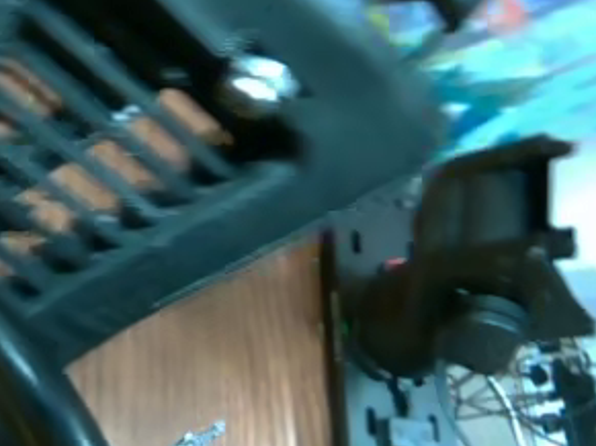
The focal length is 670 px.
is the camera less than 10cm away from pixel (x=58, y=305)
yes
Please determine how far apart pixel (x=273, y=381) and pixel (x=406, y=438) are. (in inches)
3.1in
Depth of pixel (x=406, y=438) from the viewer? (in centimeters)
37.9cm
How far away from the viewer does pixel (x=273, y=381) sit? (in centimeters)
39.3cm
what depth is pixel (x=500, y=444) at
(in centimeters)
150.5cm
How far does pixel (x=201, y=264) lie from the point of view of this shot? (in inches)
3.3in
